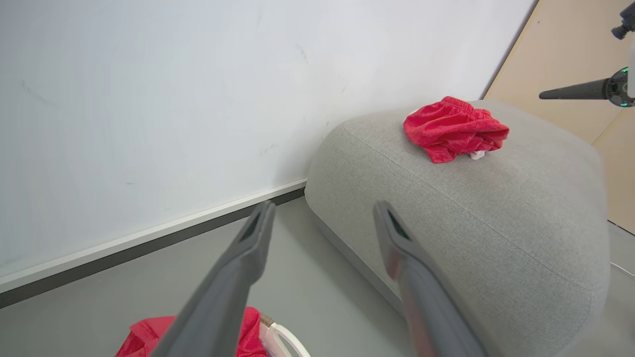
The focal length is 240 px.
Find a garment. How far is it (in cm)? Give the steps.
Pixel: (453, 129)
Opposite edges: (448, 96), (462, 153)
Span in the image = sqrt((462 - 448)**2 + (153 - 96)**2) = 59 px
True span ~ 10.8 cm
Depth = focal length * true span / span in the image = 240 * 10.8 / 59 = 43.9 cm
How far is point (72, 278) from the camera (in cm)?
45.2
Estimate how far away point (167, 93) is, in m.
0.390
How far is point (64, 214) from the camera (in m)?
0.389
